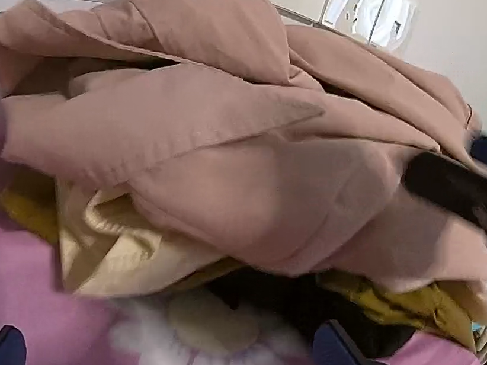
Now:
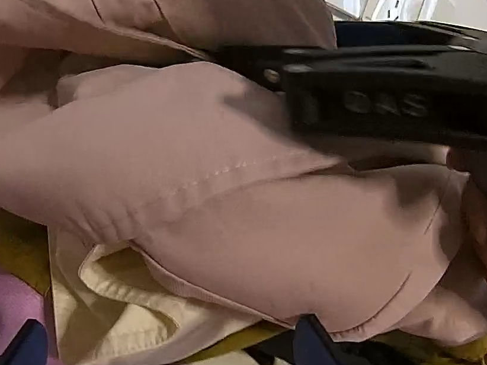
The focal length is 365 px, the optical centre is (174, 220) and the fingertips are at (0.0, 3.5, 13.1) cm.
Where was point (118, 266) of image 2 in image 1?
[112, 212]
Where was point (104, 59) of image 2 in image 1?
[107, 61]
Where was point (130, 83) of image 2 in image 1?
[128, 79]
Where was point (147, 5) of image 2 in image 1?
[142, 25]
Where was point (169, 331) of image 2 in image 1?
[150, 253]
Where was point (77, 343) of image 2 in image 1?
[79, 270]
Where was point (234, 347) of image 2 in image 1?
[203, 279]
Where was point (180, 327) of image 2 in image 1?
[158, 250]
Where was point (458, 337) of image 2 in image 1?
[383, 273]
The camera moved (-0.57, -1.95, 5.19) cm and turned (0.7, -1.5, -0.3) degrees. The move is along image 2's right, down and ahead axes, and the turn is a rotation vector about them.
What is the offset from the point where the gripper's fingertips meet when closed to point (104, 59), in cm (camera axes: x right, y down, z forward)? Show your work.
Match in image 1: (107, 61)
Lens distortion: too large to triangulate
Depth ≈ 12.4 cm
Right of the camera ≈ -2.6 cm
Down from the camera ≈ -5.9 cm
Offset = (right, down, depth) - fingertips = (-2.6, -5.9, 12.4) - (0.0, 3.5, 13.1) = (-2.6, -9.4, -0.7) cm
If I closed now, would that point be between the fingertips? no
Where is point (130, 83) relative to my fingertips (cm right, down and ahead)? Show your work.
Match in image 1: (128, 79)
Lens distortion: small
With the camera's turn undone = (128, 79) rotated by (-0.7, 1.5, 0.3) degrees = (139, 84)
Parallax in x = 139 - 130 = 9 px, too small to triangulate
Depth ≈ 11.1 cm
Right of the camera ≈ -1.4 cm
Down from the camera ≈ -4.4 cm
Offset = (right, down, depth) - fingertips = (-1.4, -4.4, 11.1) - (0.0, 3.5, 13.1) = (-1.4, -7.9, -2.0) cm
If I closed now, would that point be between the fingertips? no
